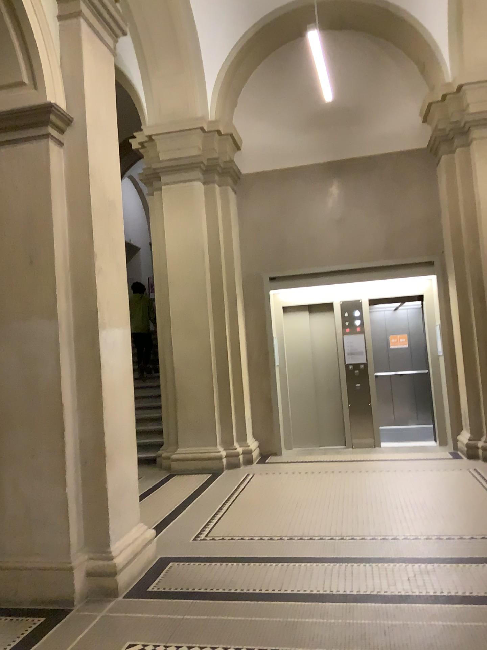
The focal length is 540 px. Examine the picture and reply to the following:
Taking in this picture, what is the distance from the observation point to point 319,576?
3502 mm

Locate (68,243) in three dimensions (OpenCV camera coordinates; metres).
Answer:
(-1.18, -0.50, 3.65)

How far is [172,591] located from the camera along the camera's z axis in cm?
341

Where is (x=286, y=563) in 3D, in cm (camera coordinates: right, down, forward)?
(31, 171, 376)

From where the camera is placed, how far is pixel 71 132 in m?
3.72

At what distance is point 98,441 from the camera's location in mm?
3623

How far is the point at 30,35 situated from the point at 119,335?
206cm

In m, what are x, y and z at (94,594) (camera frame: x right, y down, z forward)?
(-0.95, 1.76, 3.44)

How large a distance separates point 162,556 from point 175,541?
344mm

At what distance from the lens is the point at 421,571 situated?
346 centimetres

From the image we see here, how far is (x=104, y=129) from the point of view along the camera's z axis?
12.9 ft

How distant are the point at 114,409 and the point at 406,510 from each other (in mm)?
2619

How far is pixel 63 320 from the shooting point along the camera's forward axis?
3.56 meters

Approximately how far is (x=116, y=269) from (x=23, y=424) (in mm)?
1221

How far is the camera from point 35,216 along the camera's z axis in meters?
3.63

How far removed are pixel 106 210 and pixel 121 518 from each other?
220 cm

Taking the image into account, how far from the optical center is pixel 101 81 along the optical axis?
3951mm

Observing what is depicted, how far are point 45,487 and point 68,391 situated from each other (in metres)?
0.64
